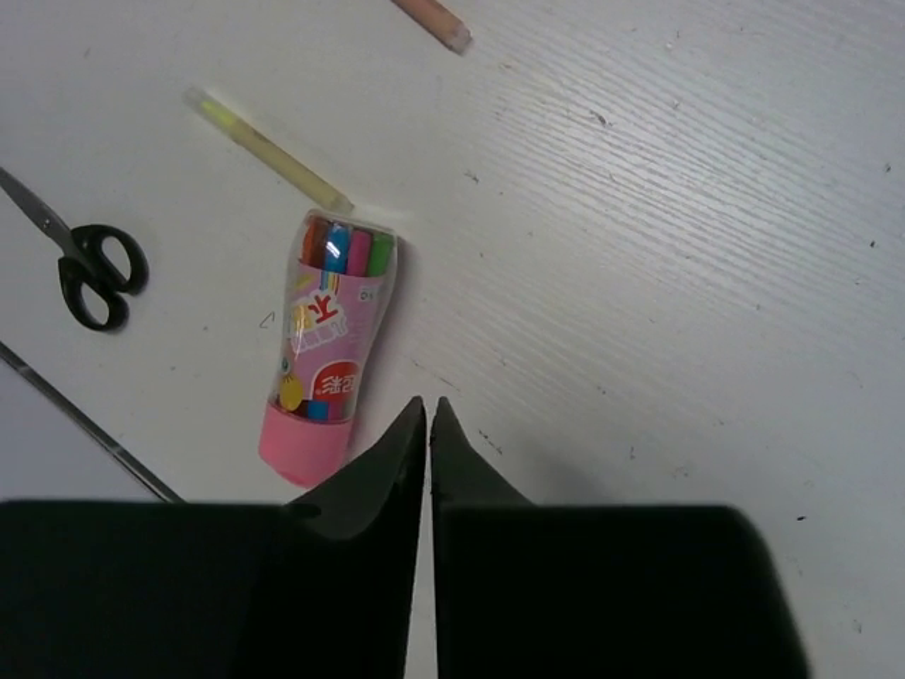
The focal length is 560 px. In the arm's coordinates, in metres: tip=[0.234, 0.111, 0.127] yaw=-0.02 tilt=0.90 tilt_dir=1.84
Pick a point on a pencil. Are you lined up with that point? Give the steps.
Pencil: at (450, 38)
Going straight down, the gripper lands at: (521, 374)
Error right in the image ≈ -0.033 m
Error up in the image ≈ 0.154 m
Image right, in the arm's axes = (cos(yaw), sin(yaw)) = (cos(-0.02), sin(-0.02)) = (1.000, -0.020)
Image up, in the arm's axes = (-sin(yaw), cos(yaw)) = (0.020, 1.000)
Move = error right × image right + error up × image up = -0.033 × (1.000, -0.020) + 0.154 × (0.020, 1.000) = (-0.030, 0.155) m
Goal = tip + move = (0.234, 0.111) + (-0.030, 0.155) = (0.204, 0.266) m
Distance to move = √((-0.030)² + 0.155²) = 0.158 m
Lined up (within 0.02 m)? 0.158 ≥ 0.02, so no
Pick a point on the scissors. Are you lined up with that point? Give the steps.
Scissors: at (82, 265)
Going straight down, the gripper lands at: (521, 374)
Error right in the image ≈ -0.276 m
Error up in the image ≈ 0.056 m
Image right, in the arm's axes = (cos(yaw), sin(yaw)) = (cos(-0.02), sin(-0.02)) = (1.000, -0.020)
Image up, in the arm's axes = (-sin(yaw), cos(yaw)) = (0.020, 1.000)
Move = error right × image right + error up × image up = -0.276 × (1.000, -0.020) + 0.056 × (0.020, 1.000) = (-0.275, 0.062) m
Goal = tip + move = (0.234, 0.111) + (-0.275, 0.062) = (-0.041, 0.173) m
Distance to move = √((-0.275)² + 0.062²) = 0.282 m
Lined up (within 0.02 m)? 0.282 ≥ 0.02, so no
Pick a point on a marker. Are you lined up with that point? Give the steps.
Marker: at (337, 234)
Going straight down, the gripper lands at: (521, 374)
Error right in the image ≈ -0.072 m
Error up in the image ≈ 0.062 m
Image right, in the arm's axes = (cos(yaw), sin(yaw)) = (cos(-0.02), sin(-0.02)) = (1.000, -0.020)
Image up, in the arm's axes = (-sin(yaw), cos(yaw)) = (0.020, 1.000)
Move = error right × image right + error up × image up = -0.072 × (1.000, -0.020) + 0.062 × (0.020, 1.000) = (-0.071, 0.063) m
Goal = tip + move = (0.234, 0.111) + (-0.071, 0.063) = (0.163, 0.174) m
Distance to move = √((-0.071)² + 0.063²) = 0.095 m
Lined up (within 0.02 m)? 0.095 ≥ 0.02, so no
